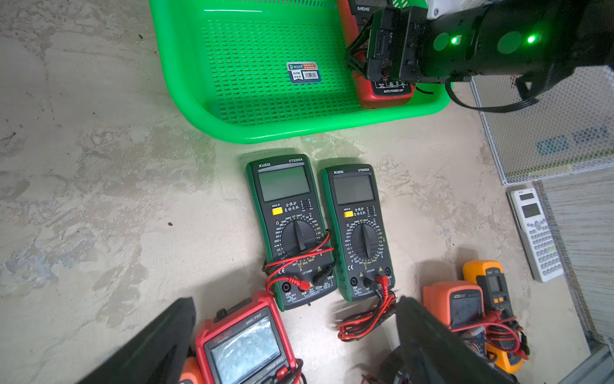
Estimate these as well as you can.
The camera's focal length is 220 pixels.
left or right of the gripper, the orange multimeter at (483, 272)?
Right
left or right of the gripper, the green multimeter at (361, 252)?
Right
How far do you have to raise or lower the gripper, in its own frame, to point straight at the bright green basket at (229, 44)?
Up 12.0 cm
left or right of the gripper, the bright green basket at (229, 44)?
Left
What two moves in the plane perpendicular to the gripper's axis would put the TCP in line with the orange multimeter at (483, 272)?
Right 28.0 cm, then down 16.8 cm
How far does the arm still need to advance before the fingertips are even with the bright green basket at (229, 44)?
29.8 cm
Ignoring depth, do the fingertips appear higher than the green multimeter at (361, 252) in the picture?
No
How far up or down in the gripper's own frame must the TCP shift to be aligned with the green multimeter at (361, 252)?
Down 11.2 cm
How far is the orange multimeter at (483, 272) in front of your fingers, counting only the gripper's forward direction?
17.3 cm
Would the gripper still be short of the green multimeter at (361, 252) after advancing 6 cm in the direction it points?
Yes
